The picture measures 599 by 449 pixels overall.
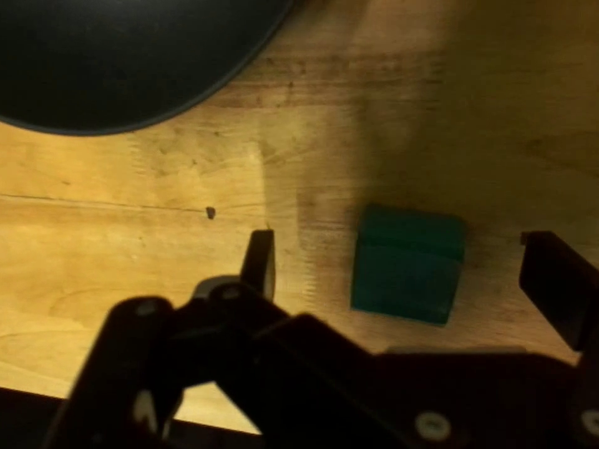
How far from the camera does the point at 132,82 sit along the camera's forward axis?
0.17m

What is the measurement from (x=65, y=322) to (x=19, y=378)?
76 millimetres

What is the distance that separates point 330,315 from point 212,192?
85 millimetres

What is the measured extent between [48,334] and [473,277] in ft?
0.85

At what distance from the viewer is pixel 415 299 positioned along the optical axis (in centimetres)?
18.6

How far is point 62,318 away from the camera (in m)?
0.29

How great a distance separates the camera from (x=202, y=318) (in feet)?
0.37

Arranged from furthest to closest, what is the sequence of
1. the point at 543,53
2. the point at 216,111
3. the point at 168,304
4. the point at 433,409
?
the point at 216,111, the point at 543,53, the point at 168,304, the point at 433,409

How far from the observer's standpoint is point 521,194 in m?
0.18

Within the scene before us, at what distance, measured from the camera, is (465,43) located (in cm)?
16.7

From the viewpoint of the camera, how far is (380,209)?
0.20 m

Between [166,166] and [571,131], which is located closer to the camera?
[571,131]

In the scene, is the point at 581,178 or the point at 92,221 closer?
the point at 581,178

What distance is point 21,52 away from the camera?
18.0 cm

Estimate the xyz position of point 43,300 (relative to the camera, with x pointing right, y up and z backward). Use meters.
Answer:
(-0.154, -0.046, -0.284)

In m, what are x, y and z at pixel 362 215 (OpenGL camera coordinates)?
(0.028, 0.004, -0.204)

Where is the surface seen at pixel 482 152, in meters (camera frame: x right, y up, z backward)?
(0.073, 0.029, -0.180)

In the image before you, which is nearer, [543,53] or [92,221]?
[543,53]

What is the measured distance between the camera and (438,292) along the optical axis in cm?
18.1

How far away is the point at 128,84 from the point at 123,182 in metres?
0.07

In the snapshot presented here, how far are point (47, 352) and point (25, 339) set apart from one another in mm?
16

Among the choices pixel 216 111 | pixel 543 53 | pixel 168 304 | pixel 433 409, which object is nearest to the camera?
pixel 433 409

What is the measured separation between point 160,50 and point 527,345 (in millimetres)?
207
